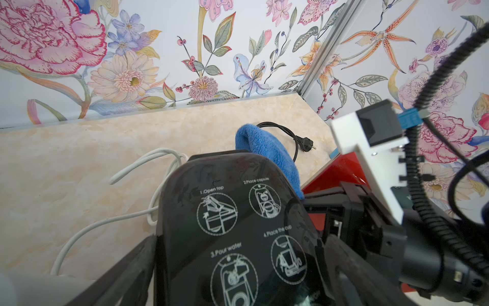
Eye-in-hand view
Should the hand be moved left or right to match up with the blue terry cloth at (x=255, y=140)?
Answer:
right
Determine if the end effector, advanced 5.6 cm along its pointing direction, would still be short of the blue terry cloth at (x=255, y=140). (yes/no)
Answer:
yes
